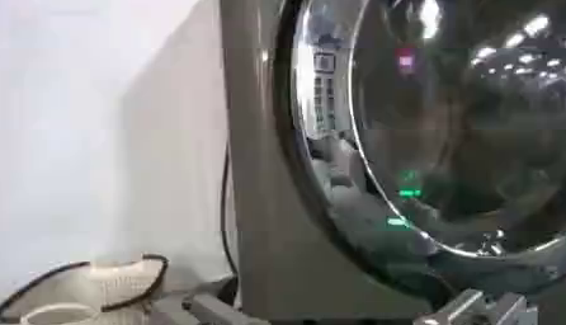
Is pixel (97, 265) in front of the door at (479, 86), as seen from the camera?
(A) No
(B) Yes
(A) No
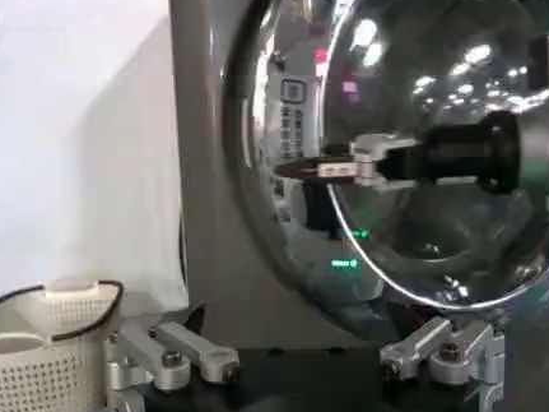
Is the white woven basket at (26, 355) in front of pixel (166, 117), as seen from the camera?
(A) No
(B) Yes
(B) Yes
